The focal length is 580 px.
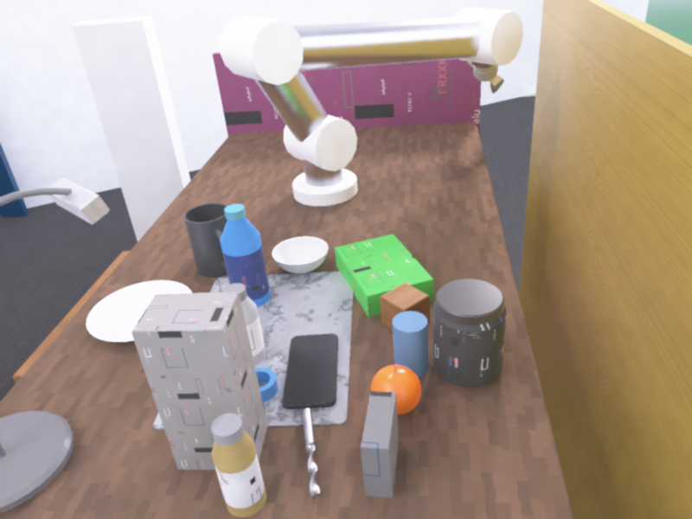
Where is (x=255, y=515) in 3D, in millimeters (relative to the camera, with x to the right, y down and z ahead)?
(-94, 267, 603)

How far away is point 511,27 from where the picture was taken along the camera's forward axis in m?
1.217

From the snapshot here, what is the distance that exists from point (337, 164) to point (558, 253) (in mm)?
560

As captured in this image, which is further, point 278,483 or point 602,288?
point 602,288

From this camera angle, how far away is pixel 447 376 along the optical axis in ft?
2.414

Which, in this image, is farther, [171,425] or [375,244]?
[375,244]

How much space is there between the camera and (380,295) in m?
0.870

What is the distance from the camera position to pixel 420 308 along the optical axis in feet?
2.723

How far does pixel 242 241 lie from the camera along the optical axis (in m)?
0.869

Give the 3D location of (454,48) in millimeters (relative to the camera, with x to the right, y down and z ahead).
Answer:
(225, -438, 1198)

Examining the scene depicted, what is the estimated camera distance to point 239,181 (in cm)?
140.3

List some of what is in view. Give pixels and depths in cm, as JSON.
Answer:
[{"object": "bowl", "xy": [300, 254], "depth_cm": 104.9}, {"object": "cylinder", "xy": [411, 342], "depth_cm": 72.9}, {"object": "bottle", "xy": [245, 255], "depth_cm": 87.8}]

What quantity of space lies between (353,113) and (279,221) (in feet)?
1.966

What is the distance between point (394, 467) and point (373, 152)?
39.60 inches

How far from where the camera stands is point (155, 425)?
2.375 ft

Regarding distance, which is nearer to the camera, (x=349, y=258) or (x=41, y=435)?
(x=41, y=435)

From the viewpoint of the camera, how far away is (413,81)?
1.598 m

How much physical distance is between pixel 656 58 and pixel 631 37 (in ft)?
0.363
